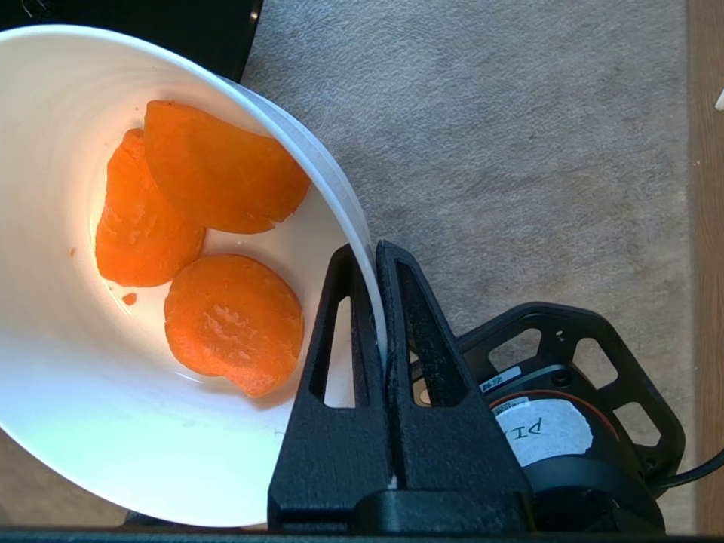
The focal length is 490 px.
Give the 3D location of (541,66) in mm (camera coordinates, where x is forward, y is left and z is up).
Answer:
(701, -255, 291)

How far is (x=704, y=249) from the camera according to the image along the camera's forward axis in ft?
2.606

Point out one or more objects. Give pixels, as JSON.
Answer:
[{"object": "scraps", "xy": [169, 237]}, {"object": "dish", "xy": [0, 286]}]

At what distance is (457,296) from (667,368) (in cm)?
39.8

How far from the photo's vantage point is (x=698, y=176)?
75.2 cm

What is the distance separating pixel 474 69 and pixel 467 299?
0.364 m

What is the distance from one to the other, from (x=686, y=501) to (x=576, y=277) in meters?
0.564

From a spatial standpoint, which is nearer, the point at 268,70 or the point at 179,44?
the point at 179,44

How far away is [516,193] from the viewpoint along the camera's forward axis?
0.772 meters

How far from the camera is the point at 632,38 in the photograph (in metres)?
0.684

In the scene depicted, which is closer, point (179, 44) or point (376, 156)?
point (179, 44)

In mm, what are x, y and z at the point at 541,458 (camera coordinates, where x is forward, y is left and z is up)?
(245, -89, -93)

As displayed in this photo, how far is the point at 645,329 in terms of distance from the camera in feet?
2.789

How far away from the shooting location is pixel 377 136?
74.2 centimetres

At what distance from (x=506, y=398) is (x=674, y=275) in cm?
67.8

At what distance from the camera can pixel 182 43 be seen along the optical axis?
30.7 centimetres

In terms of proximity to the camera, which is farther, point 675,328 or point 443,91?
point 675,328

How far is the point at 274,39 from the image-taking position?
2.285 feet
